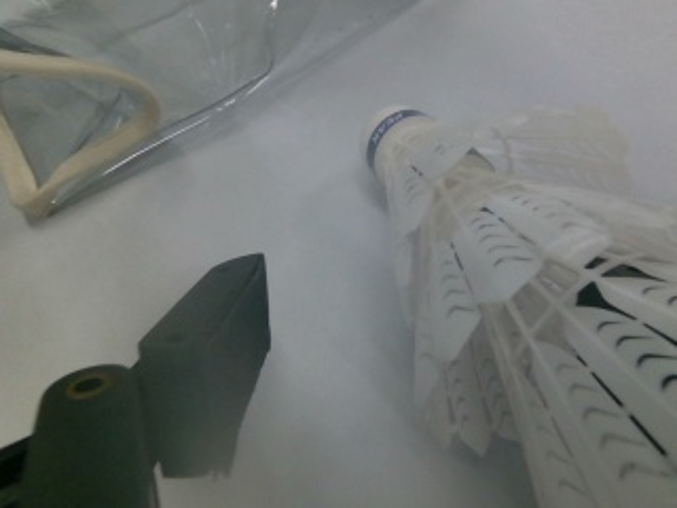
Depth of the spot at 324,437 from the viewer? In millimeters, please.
Approx. 117 mm
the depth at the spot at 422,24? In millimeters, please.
Approx. 205 mm
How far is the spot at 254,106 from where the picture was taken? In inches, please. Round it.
Approx. 8 in
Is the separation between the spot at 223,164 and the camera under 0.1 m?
No
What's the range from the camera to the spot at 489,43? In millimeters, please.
Approx. 186 mm
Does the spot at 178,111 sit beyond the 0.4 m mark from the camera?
No
